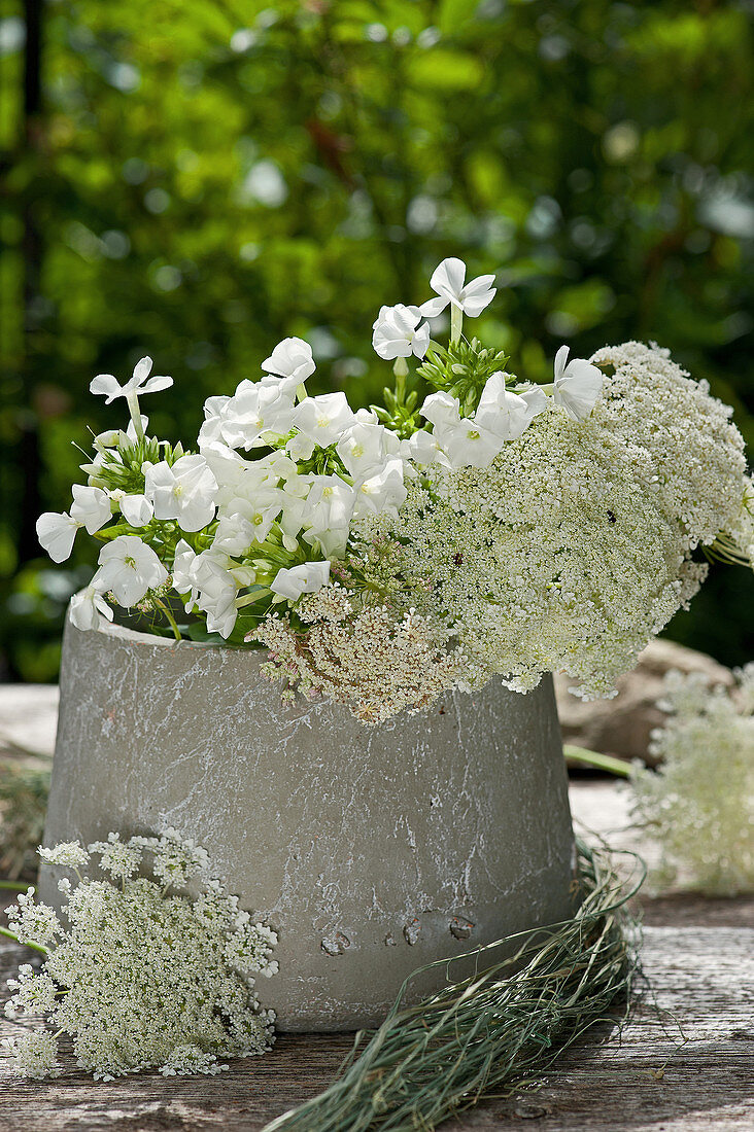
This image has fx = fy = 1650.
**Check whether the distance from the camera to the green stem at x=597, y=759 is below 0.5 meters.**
No.

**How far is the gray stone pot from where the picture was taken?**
0.553 meters.

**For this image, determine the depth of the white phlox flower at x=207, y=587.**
0.524 meters.

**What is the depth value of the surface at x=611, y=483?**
0.542 meters.

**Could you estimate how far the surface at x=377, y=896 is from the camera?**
0.557 meters.

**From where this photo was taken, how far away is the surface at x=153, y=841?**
0.556 meters.

